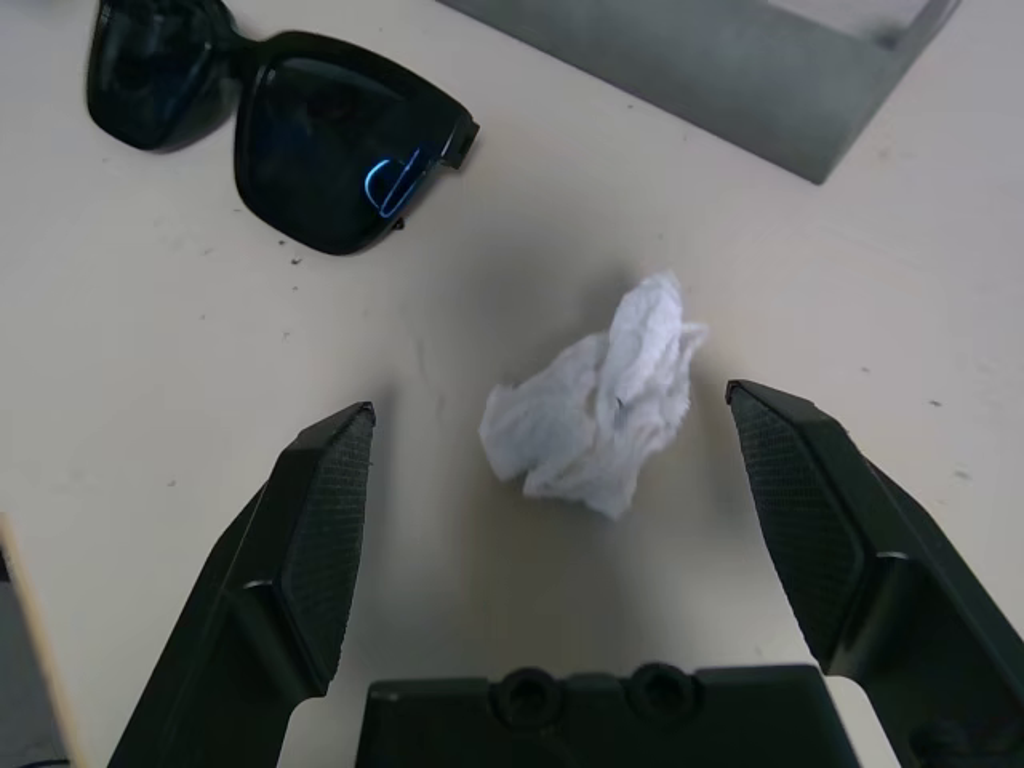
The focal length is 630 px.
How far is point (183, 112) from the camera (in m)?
0.195
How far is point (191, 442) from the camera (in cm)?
16.1
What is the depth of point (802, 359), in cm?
15.2
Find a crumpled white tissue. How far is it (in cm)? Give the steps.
Position in the image: (600, 408)
Opposite edges: (525, 475), (696, 351)
Apparent span = sqrt((696 - 525)^2 + (475 - 351)^2) = 211 px
True span ≈ 4.9 cm
Depth = focal length * true span / apparent span = 630 * 4.9 / 211 = 14.6 cm
